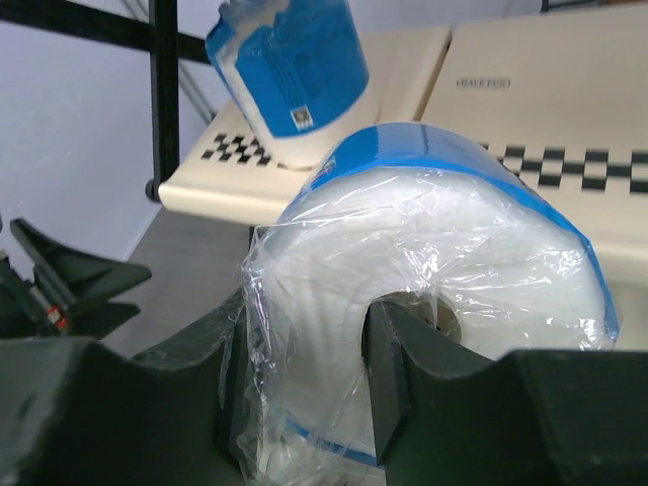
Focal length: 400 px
Is my end effector aligned on the plastic-wrapped blue-and-white paper towel roll at x=287, y=58 inside 1.1cm? Write 1 for yes and 0 for no.
Answer: 0
Advance the TCP 10cm along its approach direction: would it remain short of the plastic-wrapped blue-and-white paper towel roll at x=287, y=58? Write 1 for yes and 0 for no.
Answer: 1
